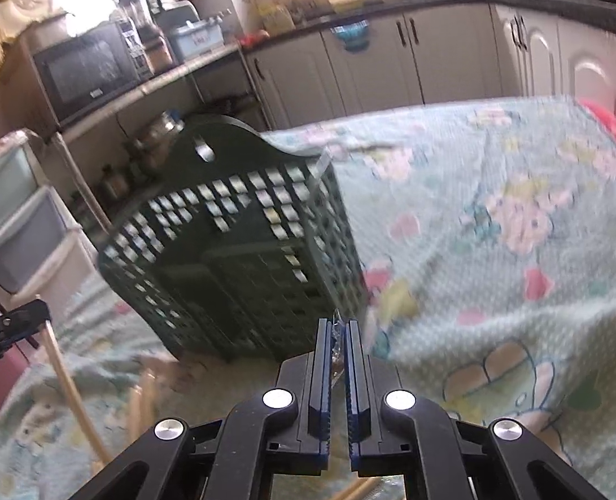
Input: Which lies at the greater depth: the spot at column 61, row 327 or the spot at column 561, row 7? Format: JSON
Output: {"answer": "spot at column 561, row 7"}
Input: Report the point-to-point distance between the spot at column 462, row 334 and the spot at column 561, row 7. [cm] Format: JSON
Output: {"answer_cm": 77.1}
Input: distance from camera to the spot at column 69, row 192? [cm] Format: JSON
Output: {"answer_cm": 108.1}
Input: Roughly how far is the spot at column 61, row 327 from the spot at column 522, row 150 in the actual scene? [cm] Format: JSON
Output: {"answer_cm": 64.9}
